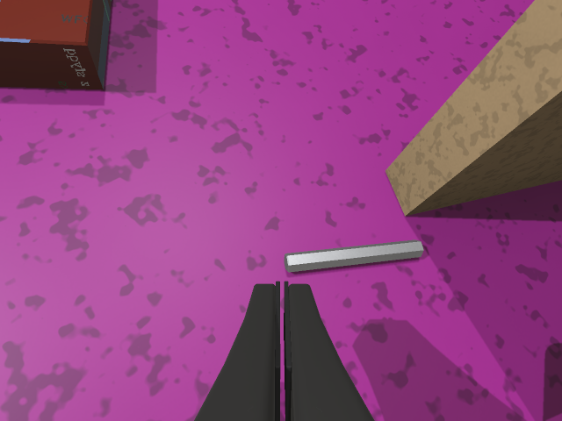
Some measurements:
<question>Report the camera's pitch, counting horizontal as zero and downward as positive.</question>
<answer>approx. 64 degrees</answer>
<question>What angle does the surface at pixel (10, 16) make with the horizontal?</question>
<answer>approx. 0 degrees</answer>
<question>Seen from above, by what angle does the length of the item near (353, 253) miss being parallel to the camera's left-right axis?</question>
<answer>approx. 9 degrees</answer>
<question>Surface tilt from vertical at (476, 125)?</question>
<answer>approx. 0 degrees</answer>
